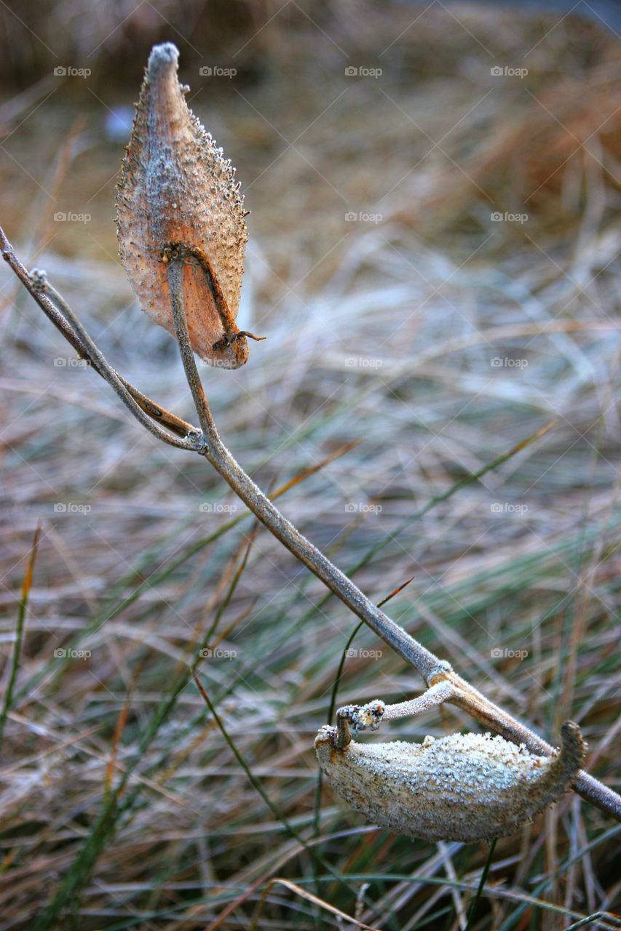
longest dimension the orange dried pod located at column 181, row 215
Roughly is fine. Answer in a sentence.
Taking its longest dimension, the orange dried pod located at column 181, row 215 measures about 9 cm.
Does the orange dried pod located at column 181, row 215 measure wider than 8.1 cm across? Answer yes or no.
no
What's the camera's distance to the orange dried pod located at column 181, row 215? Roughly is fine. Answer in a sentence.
The distance between the camera and the orange dried pod located at column 181, row 215 comes out to 28 cm.
